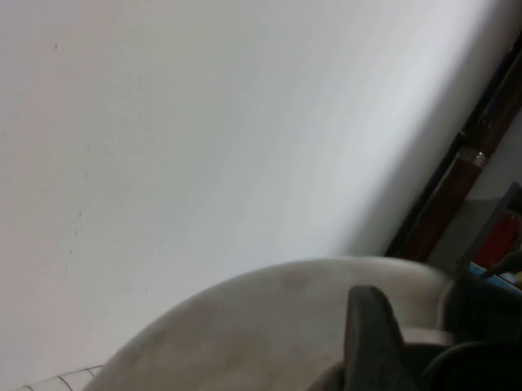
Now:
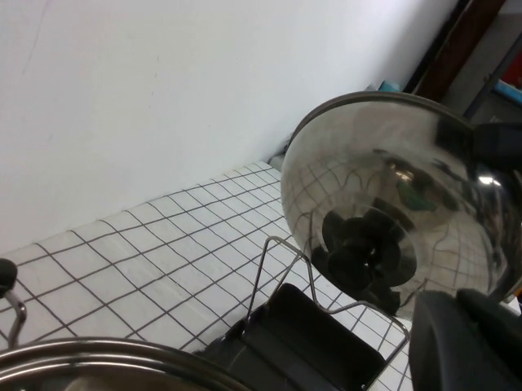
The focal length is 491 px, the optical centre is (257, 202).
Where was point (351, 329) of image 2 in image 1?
out of view
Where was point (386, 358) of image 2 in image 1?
out of view
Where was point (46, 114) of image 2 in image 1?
out of view
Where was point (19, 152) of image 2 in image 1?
out of view
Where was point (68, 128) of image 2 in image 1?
out of view
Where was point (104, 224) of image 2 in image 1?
out of view
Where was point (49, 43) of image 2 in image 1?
out of view
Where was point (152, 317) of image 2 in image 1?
out of view
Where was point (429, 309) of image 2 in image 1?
on the gripper
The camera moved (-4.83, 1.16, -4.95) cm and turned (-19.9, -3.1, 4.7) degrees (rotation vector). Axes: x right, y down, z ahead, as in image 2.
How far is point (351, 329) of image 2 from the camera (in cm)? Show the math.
Same point in image 1: out of view, so can't triangulate
Estimated depth ≈ 68.9 cm
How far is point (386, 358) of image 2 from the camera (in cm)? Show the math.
Same point in image 1: out of view, so can't triangulate
Estimated depth ≈ 66.6 cm
